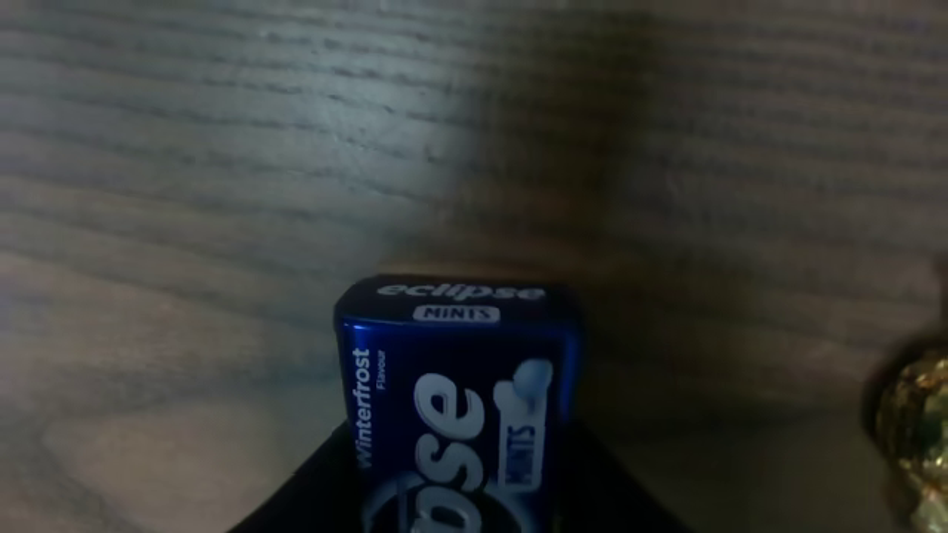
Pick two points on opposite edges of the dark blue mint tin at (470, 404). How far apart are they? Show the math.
Physical size ≈ 3.2 cm
Edges: (347, 404), (571, 404)
Size in pixels = 571 − 347 = 224 px
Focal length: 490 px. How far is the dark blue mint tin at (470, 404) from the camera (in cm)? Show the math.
Distance from the camera = focal length × physical size ÷ size in pixels = 490 × 3.2 ÷ 224 = 7.0 cm
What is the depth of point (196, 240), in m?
0.10
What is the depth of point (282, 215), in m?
0.09
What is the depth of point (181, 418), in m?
0.11
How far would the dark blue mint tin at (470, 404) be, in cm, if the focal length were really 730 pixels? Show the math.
Distance from the camera = focal length × physical size ÷ size in pixels = 730 × 3.2 ÷ 224 = 10.4 cm
